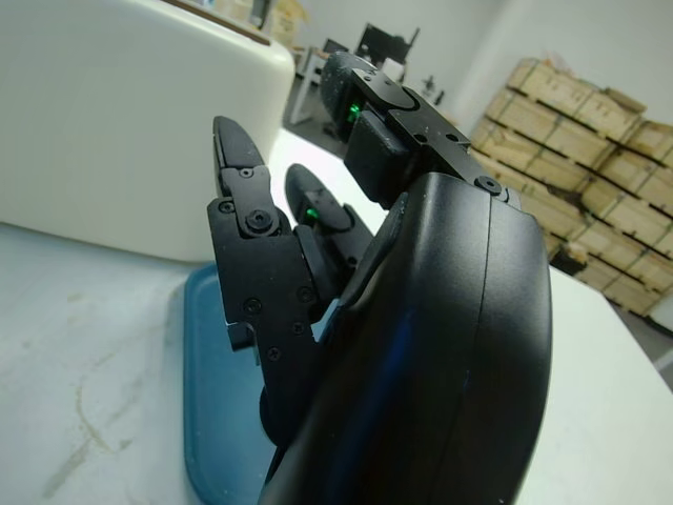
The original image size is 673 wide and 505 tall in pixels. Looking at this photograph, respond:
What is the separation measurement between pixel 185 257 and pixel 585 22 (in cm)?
372.9

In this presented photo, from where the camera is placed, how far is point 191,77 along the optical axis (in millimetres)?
172

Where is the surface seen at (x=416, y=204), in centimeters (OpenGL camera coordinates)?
(1.9, 0.9, -6.8)

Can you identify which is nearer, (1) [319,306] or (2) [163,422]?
(1) [319,306]

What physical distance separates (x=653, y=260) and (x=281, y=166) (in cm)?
338.3

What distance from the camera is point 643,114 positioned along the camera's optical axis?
8.064ft

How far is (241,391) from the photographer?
0.609 ft

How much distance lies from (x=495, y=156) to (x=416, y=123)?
10.507ft

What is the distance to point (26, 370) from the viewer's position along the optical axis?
0.496 ft

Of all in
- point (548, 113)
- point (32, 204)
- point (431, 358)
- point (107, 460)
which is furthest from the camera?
point (548, 113)

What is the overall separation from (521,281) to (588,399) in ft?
1.335

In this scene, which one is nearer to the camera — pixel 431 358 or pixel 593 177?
pixel 431 358

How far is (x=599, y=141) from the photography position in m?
2.576

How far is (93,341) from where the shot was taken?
0.175 metres

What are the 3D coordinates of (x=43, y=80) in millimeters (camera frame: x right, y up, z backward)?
(-149, 88, -161)

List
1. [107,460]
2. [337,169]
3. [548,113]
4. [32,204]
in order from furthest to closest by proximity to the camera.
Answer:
[548,113] → [337,169] → [32,204] → [107,460]

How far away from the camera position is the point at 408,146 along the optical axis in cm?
9.0

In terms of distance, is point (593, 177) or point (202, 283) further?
point (593, 177)

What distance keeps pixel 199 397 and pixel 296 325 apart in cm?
13.3

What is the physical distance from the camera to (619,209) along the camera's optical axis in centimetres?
249.7

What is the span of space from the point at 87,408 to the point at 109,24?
0.615 ft

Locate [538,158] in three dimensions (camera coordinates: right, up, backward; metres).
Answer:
(1.830, 0.783, -2.732)

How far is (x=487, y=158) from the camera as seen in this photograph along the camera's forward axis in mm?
2847
